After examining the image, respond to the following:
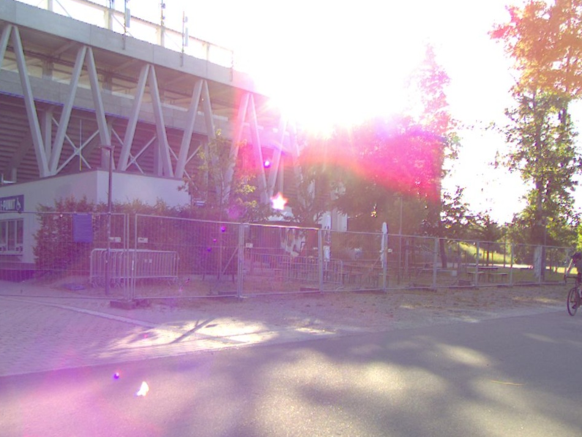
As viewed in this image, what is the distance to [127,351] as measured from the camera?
7.63m

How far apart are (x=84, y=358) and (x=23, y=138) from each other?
67991 millimetres

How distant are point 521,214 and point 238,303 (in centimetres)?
3415

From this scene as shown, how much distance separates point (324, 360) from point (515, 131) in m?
40.5

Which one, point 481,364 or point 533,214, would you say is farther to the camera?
point 533,214

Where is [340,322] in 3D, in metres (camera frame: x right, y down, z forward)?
(0.91, 1.91, 11.71)

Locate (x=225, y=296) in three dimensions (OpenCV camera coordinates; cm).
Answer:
(-168, 192, 1537)

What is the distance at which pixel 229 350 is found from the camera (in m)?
8.02

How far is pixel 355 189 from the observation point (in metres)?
50.6

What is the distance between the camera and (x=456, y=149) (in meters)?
47.6

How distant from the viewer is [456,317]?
46.2 feet

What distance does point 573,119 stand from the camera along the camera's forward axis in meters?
48.0

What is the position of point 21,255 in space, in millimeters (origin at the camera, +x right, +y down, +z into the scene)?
(-11523, 1475, 24532)

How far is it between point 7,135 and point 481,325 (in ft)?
217

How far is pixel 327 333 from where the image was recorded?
33.6 ft

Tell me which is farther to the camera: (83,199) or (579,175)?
(579,175)

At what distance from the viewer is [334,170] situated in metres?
42.8

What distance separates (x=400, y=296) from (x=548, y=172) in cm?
2833

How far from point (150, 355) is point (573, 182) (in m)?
45.7

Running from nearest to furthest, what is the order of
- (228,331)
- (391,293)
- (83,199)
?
(228,331) < (391,293) < (83,199)

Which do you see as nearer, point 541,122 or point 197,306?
point 197,306

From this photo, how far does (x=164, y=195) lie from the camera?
23280 millimetres

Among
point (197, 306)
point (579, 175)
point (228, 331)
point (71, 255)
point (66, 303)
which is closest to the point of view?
point (228, 331)
